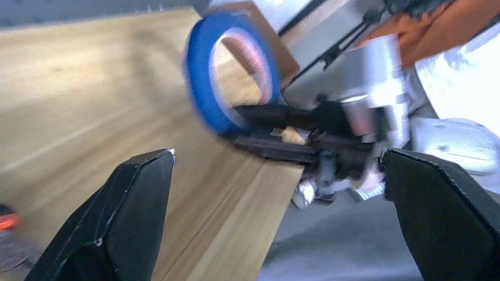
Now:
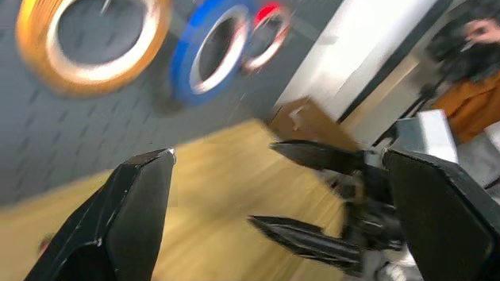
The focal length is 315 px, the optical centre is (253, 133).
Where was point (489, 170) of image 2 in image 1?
[409, 104]
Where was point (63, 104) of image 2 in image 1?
out of view
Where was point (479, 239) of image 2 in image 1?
on the gripper
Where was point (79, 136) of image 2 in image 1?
out of view
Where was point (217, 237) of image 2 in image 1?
hidden
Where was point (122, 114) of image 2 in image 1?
out of view
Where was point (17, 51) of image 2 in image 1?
out of view
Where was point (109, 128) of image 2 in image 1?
out of view
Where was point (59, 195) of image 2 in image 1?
out of view
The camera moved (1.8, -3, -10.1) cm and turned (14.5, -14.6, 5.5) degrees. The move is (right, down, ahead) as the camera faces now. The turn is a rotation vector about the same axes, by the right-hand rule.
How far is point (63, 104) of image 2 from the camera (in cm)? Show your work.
Match in image 1: out of view, so can't triangulate
Depth ≈ 24.7 cm
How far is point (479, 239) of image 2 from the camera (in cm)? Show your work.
Match in image 1: it moves with the camera, so can't triangulate
Depth ≈ 6.4 cm
